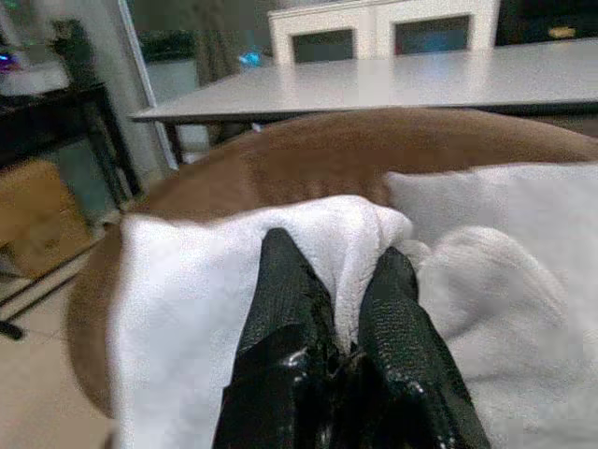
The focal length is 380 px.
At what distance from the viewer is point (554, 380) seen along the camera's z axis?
74 mm

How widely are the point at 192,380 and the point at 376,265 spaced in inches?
2.80

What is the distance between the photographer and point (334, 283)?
2.93 inches

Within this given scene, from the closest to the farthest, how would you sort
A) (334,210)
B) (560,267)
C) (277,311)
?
1. (277,311)
2. (334,210)
3. (560,267)

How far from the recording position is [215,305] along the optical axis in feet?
0.348

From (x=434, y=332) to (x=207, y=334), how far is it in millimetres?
68

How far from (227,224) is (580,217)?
1.358ft

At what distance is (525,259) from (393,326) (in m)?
0.034

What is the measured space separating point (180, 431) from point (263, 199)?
52.9 cm

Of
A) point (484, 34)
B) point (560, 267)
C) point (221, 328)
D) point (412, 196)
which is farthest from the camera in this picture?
point (484, 34)

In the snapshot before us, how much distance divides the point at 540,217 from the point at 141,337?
412 mm

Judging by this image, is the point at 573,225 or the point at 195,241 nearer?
the point at 195,241

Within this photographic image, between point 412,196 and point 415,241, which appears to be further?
point 412,196

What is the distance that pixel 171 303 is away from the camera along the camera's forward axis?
0.363 feet

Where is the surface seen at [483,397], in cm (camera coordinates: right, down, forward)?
(3.8, 3.6, 7.8)

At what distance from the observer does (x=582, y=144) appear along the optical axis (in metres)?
0.511

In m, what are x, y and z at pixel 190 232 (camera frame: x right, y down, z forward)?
(-0.034, 0.003, 0.119)

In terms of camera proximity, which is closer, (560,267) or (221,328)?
(221,328)

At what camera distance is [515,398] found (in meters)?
0.076

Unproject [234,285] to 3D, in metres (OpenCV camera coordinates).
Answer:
(-0.017, 0.017, 0.104)

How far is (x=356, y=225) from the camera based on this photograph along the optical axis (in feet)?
0.265

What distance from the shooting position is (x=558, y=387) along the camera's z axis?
74 mm

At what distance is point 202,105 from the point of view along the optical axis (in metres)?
0.924
